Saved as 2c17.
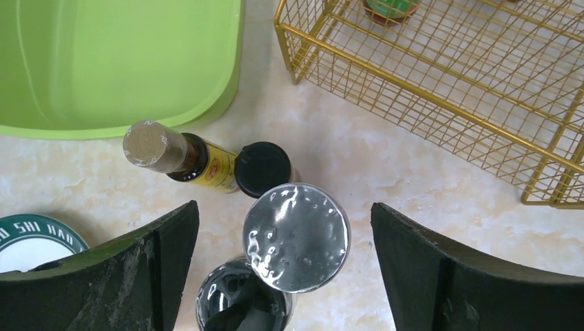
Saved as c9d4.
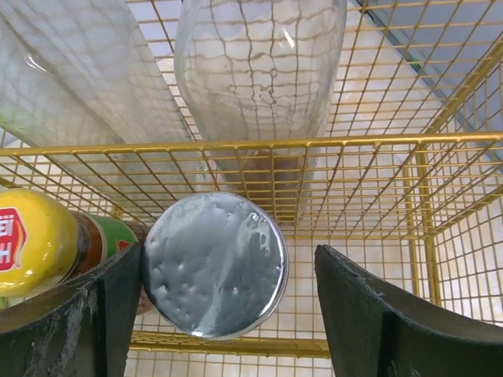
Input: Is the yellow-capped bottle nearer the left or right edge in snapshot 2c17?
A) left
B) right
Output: A
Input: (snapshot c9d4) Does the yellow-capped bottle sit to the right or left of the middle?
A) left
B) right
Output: A
